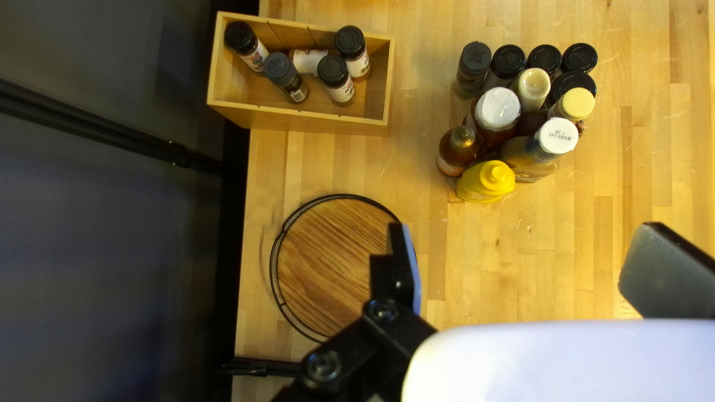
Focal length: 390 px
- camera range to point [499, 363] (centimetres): 7
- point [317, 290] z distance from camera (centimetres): 65
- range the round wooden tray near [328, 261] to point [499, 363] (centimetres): 59
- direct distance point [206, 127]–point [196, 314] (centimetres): 40
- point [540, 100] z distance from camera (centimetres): 53
